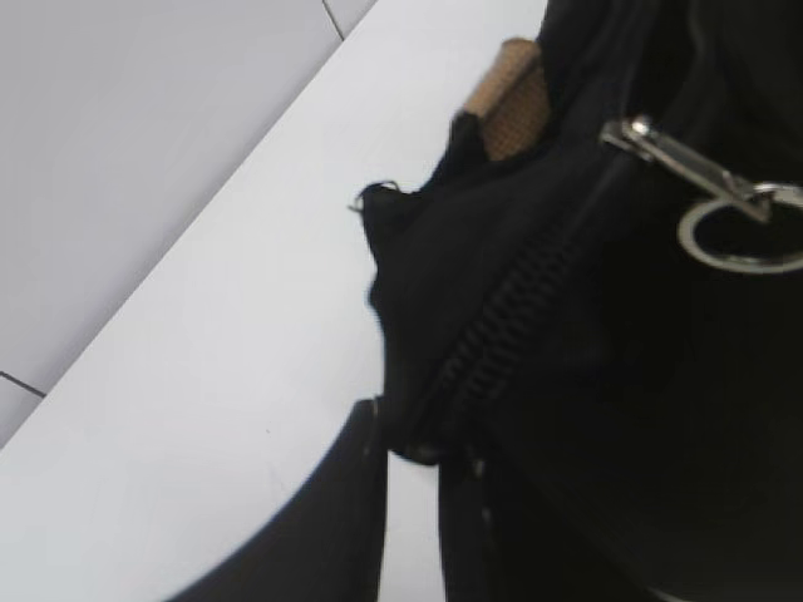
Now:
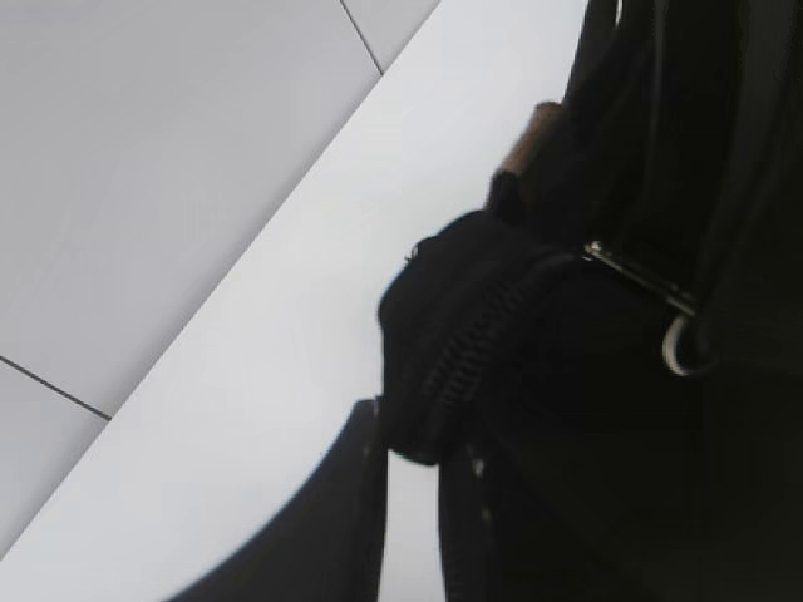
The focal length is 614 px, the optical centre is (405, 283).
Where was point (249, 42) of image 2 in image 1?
out of view
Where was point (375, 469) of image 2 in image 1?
on the gripper
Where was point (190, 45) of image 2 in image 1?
out of view
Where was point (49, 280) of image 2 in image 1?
out of view
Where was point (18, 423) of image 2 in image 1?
out of view
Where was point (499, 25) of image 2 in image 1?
out of view
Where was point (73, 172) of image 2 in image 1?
out of view
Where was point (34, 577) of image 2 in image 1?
out of view
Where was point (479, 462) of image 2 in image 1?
on the gripper
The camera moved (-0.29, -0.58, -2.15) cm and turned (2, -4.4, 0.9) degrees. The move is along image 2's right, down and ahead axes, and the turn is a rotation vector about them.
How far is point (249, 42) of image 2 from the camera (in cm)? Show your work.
In image 1: out of view, so can't triangulate
Estimated depth: about 48.3 cm
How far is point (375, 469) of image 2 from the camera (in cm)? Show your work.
In image 1: it moves with the camera, so can't triangulate
Estimated depth: about 9.2 cm
